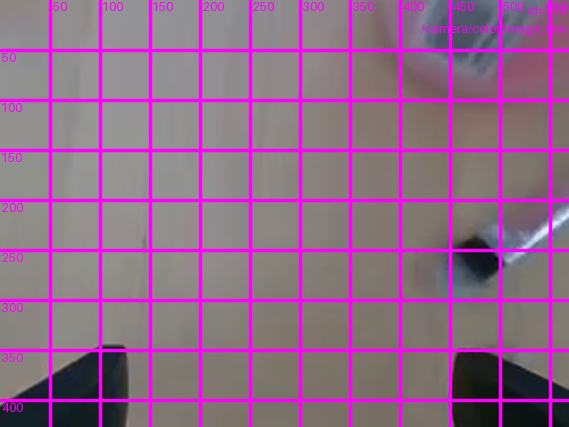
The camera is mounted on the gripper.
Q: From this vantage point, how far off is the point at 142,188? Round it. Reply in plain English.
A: The point at 142,188 sits about 17 cm away.
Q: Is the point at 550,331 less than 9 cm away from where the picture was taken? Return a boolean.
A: False
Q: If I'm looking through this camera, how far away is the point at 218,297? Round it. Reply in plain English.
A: Close to 16 cm.
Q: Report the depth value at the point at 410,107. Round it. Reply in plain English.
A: That's 17 cm.
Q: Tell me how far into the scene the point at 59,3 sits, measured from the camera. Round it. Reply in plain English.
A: I'd estimate 17 cm.
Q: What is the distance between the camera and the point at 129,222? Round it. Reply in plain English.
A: I'd say 17 cm.
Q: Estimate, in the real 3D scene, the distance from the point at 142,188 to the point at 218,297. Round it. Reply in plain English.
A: About 3 cm.
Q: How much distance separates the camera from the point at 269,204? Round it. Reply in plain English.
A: Estimated at 17 cm.
